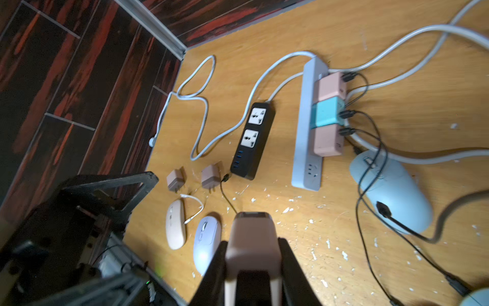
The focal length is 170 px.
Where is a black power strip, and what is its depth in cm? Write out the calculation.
Position in the image: (248, 153)
Edge pixels: (241, 176), (266, 102)
Apparent size = sqrt((266 - 241)**2 + (176 - 102)**2) = 78 px
Physical size ~ 15.7 cm
Distance = focal length * physical size / apparent size = 170 * 15.7 / 78 = 34.2 cm
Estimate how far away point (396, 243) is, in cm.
22.6
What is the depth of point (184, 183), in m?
0.49
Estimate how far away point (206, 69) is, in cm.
58.7
